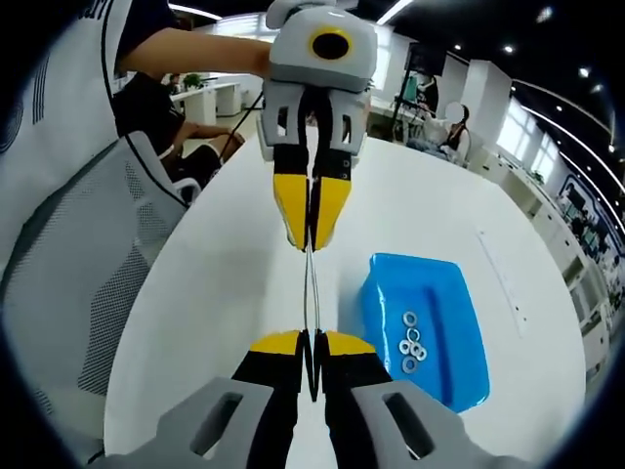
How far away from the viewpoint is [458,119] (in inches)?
54.72

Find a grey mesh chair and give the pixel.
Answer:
(107, 293)

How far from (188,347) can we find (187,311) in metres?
0.04

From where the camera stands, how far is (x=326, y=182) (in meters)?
0.13

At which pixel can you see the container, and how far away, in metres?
(439, 293), 0.225 metres

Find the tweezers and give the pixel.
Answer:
(310, 287)

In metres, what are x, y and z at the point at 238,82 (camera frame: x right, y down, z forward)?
(-1.547, -3.226, 3.137)

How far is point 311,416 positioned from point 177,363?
0.13 metres

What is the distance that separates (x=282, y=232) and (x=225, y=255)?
0.280 ft

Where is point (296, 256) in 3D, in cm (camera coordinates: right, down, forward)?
(-2.2, 2.1, 25.6)

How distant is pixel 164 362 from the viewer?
135 millimetres

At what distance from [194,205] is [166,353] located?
9.26 inches

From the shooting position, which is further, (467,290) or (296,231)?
(467,290)

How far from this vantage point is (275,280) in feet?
0.74

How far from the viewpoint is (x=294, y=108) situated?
12.5 centimetres

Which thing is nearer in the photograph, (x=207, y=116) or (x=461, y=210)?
(x=461, y=210)

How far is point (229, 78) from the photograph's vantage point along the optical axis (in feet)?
10.08

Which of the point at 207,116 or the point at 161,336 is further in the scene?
the point at 207,116

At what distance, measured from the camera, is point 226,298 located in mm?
201

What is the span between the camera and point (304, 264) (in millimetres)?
249
